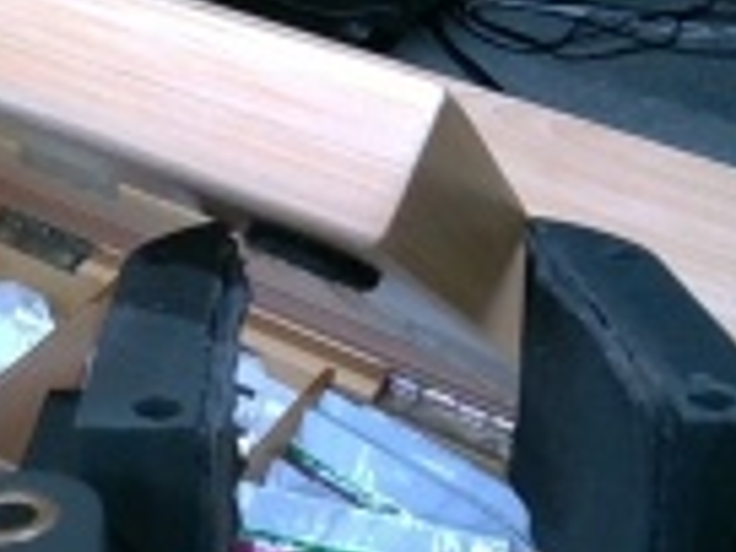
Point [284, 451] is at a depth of 0.29 m.
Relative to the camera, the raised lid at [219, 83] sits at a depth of 0.09 m.
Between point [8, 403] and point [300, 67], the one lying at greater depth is point [8, 403].
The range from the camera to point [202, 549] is 0.07 m.
